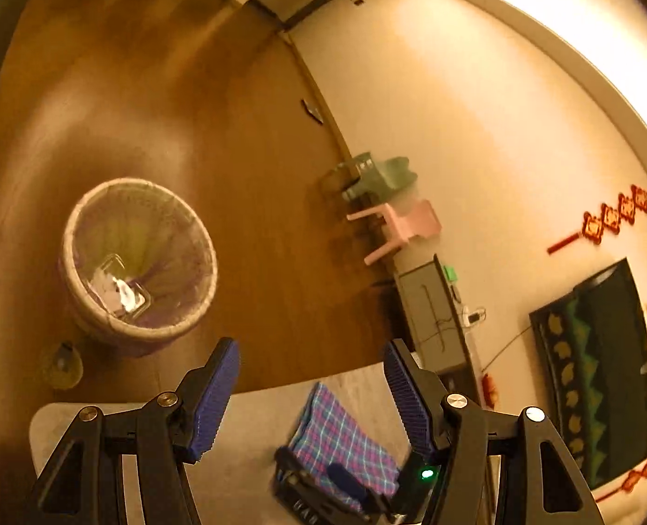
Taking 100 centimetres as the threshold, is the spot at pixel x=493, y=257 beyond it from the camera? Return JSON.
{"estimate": true}
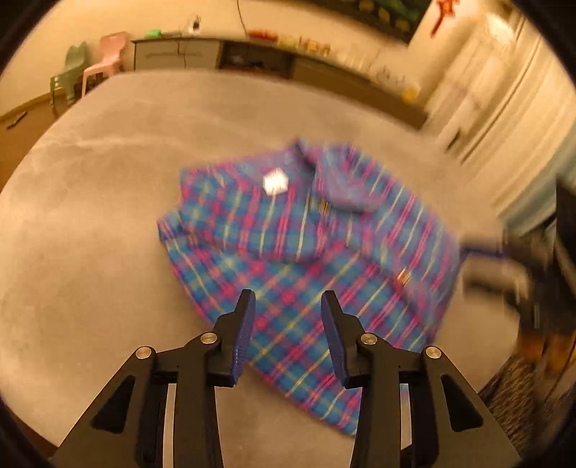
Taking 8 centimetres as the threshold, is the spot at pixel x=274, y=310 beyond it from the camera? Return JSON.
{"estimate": true}
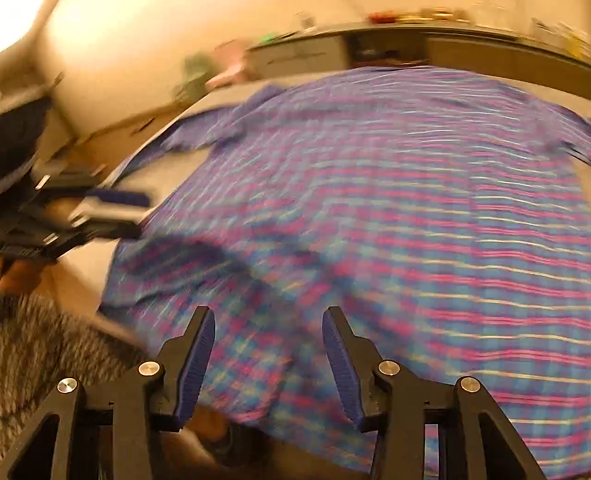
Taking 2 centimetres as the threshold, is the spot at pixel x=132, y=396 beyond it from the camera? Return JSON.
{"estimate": true}
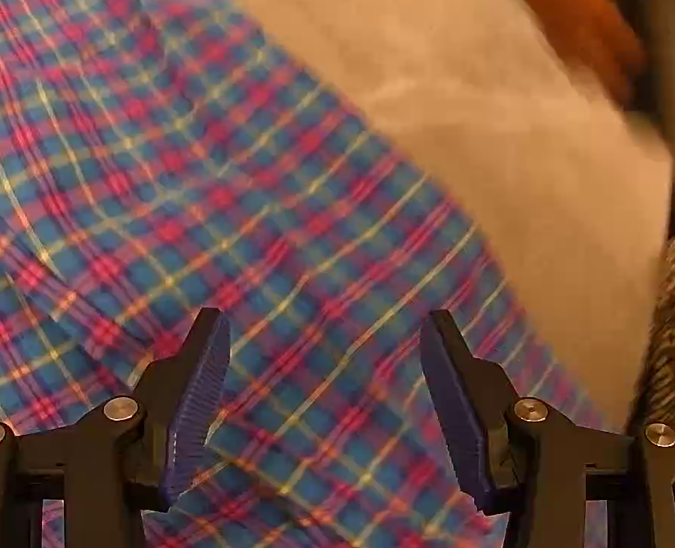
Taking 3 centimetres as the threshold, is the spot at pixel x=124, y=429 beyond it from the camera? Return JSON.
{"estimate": true}
